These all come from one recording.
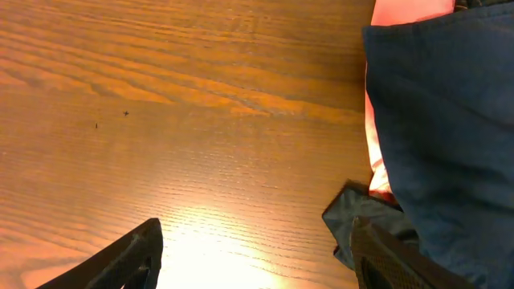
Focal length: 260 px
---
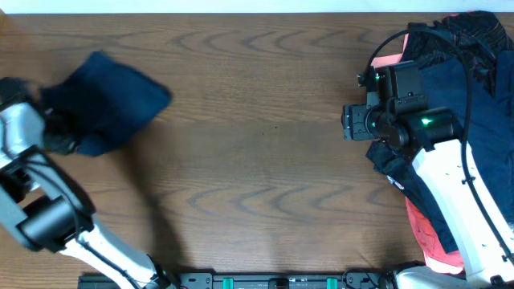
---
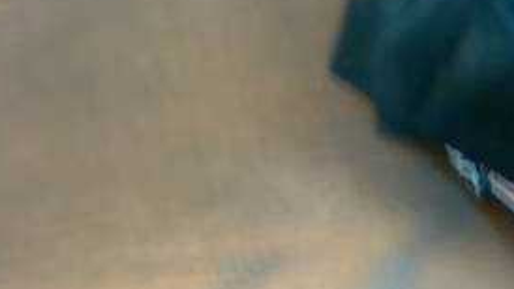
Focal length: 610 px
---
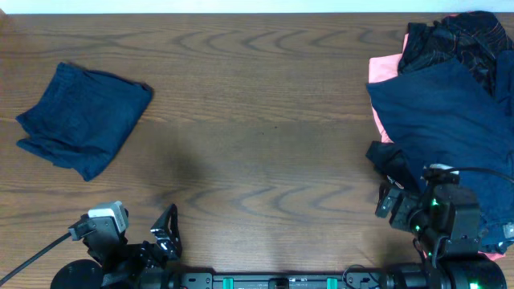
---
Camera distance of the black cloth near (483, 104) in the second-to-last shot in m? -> Approximately 0.235 m
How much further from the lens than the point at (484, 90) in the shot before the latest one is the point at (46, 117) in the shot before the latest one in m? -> Approximately 0.106 m
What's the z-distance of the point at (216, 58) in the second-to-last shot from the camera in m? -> Approximately 0.316 m
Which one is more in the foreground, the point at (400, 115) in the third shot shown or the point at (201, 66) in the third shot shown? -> The point at (400, 115) in the third shot shown
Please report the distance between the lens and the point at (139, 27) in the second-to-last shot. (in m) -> Approximately 0.337 m
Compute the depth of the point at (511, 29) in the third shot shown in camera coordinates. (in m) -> Approximately 0.226 m
